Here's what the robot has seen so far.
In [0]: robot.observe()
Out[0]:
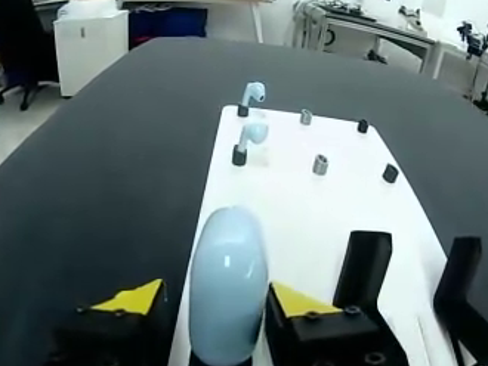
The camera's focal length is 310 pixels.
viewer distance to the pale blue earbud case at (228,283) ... 84 mm
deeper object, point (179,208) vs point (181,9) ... point (181,9)
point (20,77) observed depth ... 1901 mm
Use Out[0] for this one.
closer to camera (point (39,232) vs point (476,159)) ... point (39,232)
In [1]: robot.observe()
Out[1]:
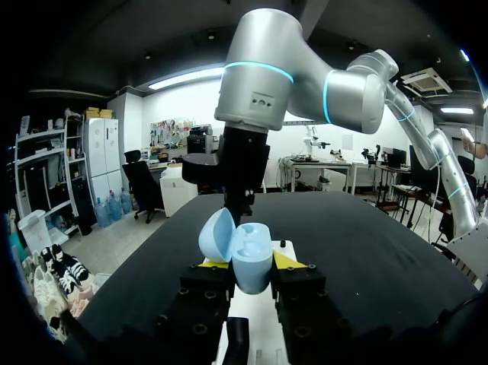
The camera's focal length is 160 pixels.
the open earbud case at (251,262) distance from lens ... 86 mm
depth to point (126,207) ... 2226 mm
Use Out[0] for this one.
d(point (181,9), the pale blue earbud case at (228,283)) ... 2769 mm
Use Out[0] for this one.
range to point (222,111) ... 311 mm
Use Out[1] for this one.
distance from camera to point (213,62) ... 2206 mm
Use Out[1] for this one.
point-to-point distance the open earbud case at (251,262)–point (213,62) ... 3326 mm
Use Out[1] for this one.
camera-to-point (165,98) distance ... 2768 mm
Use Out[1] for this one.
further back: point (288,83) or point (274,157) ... point (274,157)
